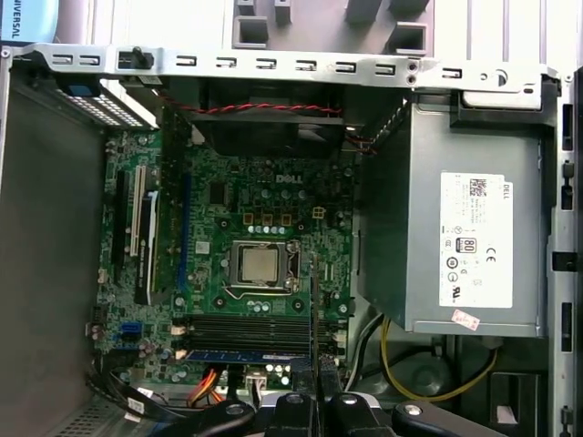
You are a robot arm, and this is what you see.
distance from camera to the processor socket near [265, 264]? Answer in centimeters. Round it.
34 cm.

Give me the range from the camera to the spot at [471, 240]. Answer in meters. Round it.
0.21 m.

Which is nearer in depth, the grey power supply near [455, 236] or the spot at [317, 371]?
The spot at [317, 371].

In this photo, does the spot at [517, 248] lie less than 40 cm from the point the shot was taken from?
Yes.

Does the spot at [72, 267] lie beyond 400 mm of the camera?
No.

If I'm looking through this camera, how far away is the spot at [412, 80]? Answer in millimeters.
200 mm.

